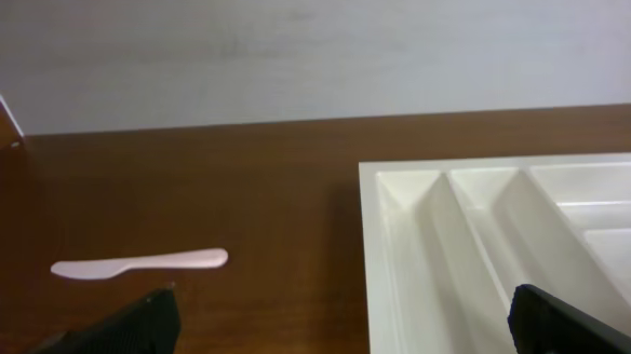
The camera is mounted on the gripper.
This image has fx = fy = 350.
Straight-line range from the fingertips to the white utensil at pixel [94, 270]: 347 millimeters.
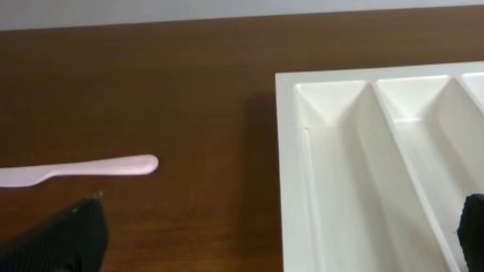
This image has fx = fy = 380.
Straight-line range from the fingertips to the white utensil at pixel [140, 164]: 282 millimeters.
